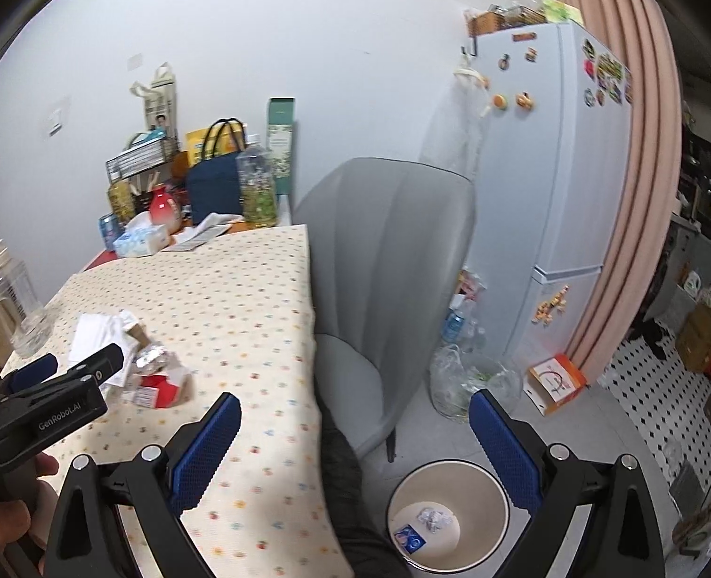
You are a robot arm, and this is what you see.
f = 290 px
the surface at 201,192 depth (from camera) (centimeters): 66.5
measured depth of the surface at 129,395 (centimeters): 23.9
distance between the surface at 434,293 and the surface at 129,395 (centimeters): 44.2
the surface at 115,306 range from camera (centimeters): 39.4
d(the surface at 519,191, the surface at 115,306) (centimeters): 114.1
